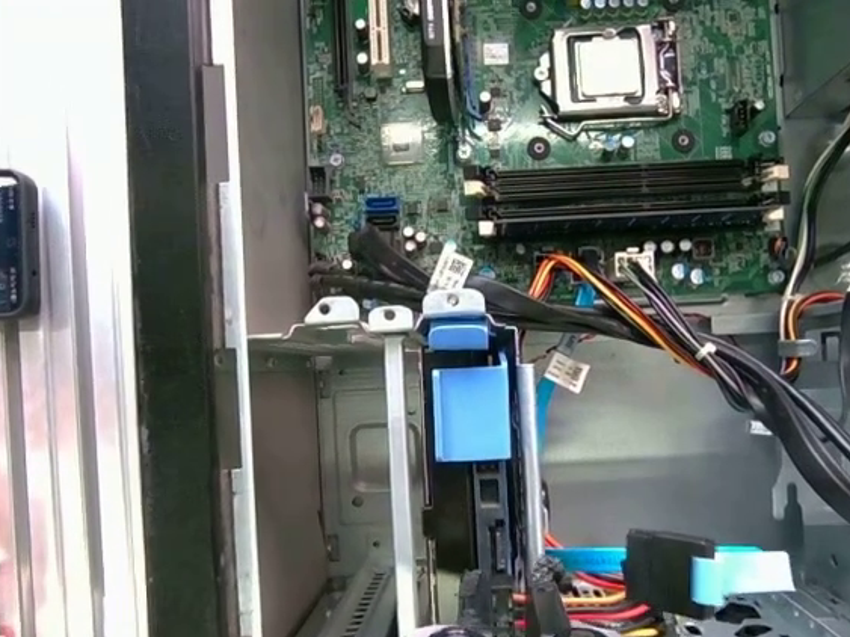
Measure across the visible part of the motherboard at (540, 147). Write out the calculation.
Physical span ≈ 24.2 cm
Endpoints: (308, 147), (778, 147)
Apparent span = 778 − 308 = 470 px
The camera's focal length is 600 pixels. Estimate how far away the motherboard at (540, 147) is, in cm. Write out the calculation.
Depth = focal length × physical span ÷ apparent span = 600 × 24.2 ÷ 470 = 30.9 cm
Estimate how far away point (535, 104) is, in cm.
30.7
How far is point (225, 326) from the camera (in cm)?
15.6
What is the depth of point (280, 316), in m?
0.248
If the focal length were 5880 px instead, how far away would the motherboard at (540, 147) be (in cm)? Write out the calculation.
Depth = focal length × physical span ÷ apparent span = 5880 × 24.2 ÷ 470 = 302.8 cm
